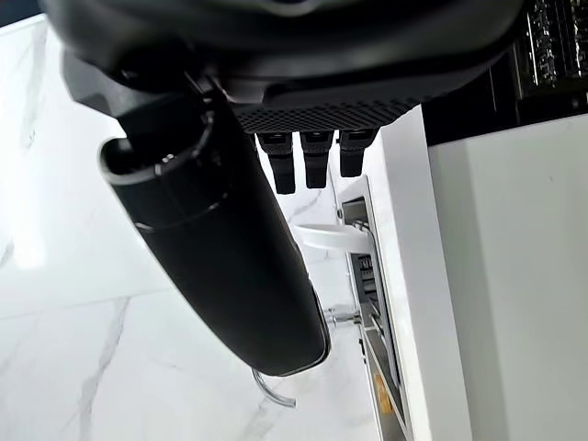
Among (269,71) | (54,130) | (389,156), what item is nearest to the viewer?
(269,71)

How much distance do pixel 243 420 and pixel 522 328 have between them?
792mm

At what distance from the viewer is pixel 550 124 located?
275mm

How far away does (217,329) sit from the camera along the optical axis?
0.074 meters

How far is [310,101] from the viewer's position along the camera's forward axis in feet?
0.193

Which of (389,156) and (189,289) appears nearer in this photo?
(189,289)

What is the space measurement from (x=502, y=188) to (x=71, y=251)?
971 millimetres

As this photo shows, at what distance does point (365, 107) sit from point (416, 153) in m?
0.212

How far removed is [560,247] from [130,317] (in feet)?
3.023

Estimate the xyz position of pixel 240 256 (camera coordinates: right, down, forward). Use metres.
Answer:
(-0.012, 0.006, 0.062)

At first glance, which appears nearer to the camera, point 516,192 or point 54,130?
point 516,192

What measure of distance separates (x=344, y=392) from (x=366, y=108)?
88.3cm

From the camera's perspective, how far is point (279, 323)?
0.074 meters

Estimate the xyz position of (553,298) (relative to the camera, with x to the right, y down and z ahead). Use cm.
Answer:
(26.3, 7.0, 27.7)

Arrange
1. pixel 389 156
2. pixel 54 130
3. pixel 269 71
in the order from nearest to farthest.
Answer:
pixel 269 71, pixel 389 156, pixel 54 130

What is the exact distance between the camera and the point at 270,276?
0.068m

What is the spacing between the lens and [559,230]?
0.902 feet

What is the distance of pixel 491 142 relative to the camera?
0.917ft

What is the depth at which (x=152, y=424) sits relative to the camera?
0.819 metres

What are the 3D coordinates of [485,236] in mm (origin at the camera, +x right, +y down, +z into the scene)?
(195, 8, 281)

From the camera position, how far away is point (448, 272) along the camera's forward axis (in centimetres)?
27.8

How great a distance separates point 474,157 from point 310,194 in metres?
0.538

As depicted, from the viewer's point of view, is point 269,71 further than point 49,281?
No
